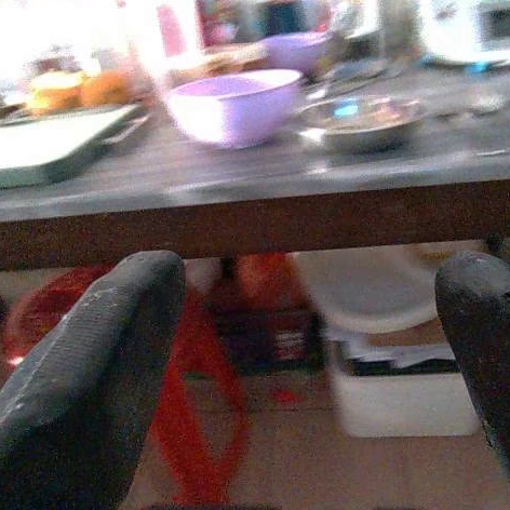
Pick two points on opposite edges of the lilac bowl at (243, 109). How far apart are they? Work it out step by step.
Real size: about 13.1 cm
Opposite edges: (174, 119), (297, 102)
Apparent size = sqrt((297 - 174)^2 + (119 - 102)^2) = 124 px
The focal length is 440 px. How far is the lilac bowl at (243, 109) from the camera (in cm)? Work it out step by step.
Depth = focal length * real size / apparent size = 440 * 13.1 / 124 = 46.5 cm
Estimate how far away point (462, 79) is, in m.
0.663
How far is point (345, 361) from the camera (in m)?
0.854
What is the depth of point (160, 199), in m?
0.395
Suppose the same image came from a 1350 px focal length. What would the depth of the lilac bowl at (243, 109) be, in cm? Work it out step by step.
Depth = focal length * real size / apparent size = 1350 * 13.1 / 124 = 142.6 cm
